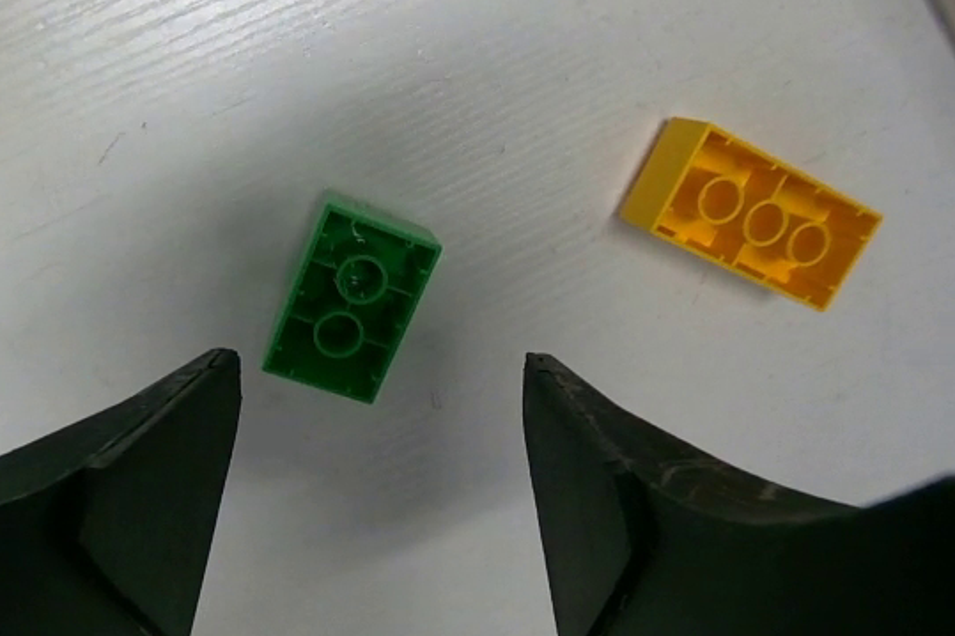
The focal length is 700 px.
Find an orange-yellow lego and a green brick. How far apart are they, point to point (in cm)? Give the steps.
Orange-yellow lego: pixel (709, 193), depth: about 18.7 cm
Green brick: pixel (367, 266), depth: about 17.9 cm
Offset across the image: about 9.4 cm
Depth offset = 18.7 - 17.9 = 0.8 cm
Straight-line distance = sqrt(offset across the image^2 + depth offset^2) = sqrt(9.4^2 + 0.8^2) = 9.4 cm
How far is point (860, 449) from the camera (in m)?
0.248
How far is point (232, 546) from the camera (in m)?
0.222
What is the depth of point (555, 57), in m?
0.187
